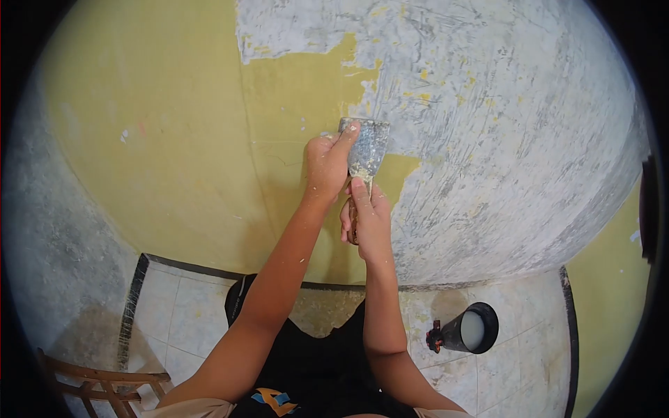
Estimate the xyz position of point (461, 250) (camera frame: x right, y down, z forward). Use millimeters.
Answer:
(446, 138, 620)

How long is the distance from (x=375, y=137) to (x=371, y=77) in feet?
0.307

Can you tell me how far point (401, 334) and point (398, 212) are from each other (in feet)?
0.906

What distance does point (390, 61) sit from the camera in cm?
23.2

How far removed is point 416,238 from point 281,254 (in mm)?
401

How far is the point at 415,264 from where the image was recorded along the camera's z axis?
70.5 centimetres

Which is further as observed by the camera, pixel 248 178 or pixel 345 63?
pixel 248 178

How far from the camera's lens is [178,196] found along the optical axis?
0.472 metres

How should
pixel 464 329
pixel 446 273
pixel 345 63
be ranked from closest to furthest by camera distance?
1. pixel 345 63
2. pixel 464 329
3. pixel 446 273

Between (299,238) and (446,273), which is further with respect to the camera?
(446,273)

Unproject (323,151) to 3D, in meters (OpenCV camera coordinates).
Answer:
(-0.010, -0.084, 0.300)

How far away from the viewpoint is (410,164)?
0.373 m

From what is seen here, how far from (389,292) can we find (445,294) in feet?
2.826

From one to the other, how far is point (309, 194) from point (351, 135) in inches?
4.19

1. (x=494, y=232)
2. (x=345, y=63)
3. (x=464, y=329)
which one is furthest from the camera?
(x=464, y=329)

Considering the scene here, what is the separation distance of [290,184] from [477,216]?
0.486m

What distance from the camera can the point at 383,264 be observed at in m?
0.311

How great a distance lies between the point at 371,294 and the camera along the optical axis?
350 mm

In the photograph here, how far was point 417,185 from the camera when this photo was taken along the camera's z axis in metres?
0.413

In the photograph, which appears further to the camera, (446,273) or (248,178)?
(446,273)

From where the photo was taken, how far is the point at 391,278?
0.322m

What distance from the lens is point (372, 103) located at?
0.285 metres

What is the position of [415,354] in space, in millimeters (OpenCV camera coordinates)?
(396, 673, 767)
